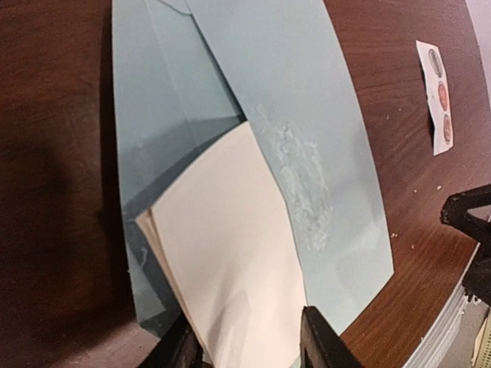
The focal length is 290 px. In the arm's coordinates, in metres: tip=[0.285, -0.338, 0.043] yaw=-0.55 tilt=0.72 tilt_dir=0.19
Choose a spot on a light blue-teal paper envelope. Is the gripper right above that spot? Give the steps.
Light blue-teal paper envelope: at (211, 55)
Where the gripper would land: (228, 303)
Offset right in the picture ~ -0.002 m
Offset up in the picture ~ 0.103 m
Picture right, in the arm's axes = (cos(yaw), sin(yaw)) = (cos(-0.55), sin(-0.55)) = (0.853, -0.523)
Picture up, in the arm's axes = (-sin(yaw), cos(yaw)) = (0.523, 0.853)
Move = offset right * picture right + offset up * picture up = -0.002 * (0.853, -0.523) + 0.103 * (0.523, 0.853) = (0.052, 0.089) m
Goal = tip + move = (0.285, -0.338) + (0.052, 0.089) = (0.337, -0.249) m
Length of the move = sqrt(0.052**2 + 0.089**2) = 0.103 m
Lined up (within 0.02 m)? 0.103 >= 0.02, so no
